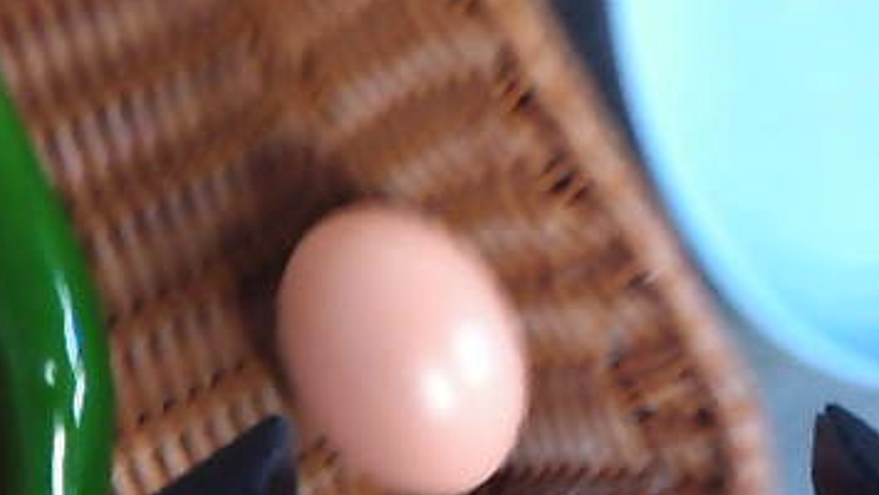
The egg is approximately 5.7 cm in width.
From the lens, the egg is about 20.9 cm away.
